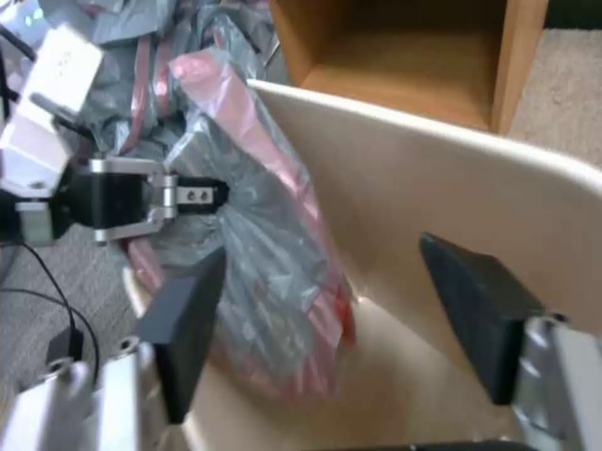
Who's closer to the camera, point 65,61 or point 427,48? Answer in JSON.
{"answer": "point 65,61"}
What distance separates point 78,329 from the camera, in m? Answer in JSON.
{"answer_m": 0.629}
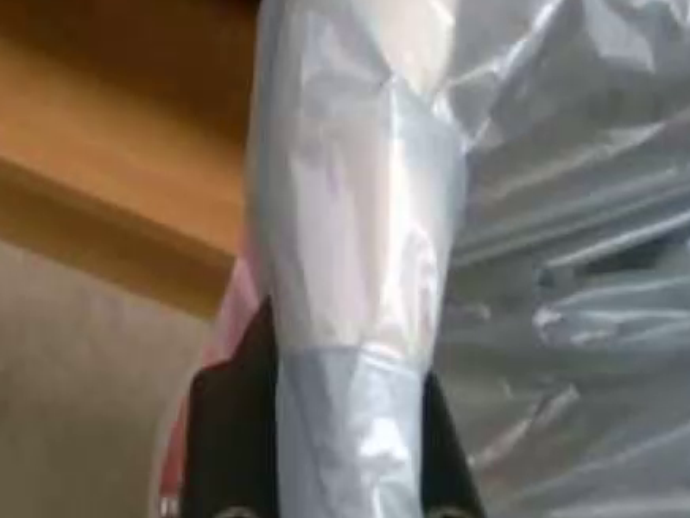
What distance separates point 98,480 from the camera, in m? Answer in JSON.
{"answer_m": 0.433}
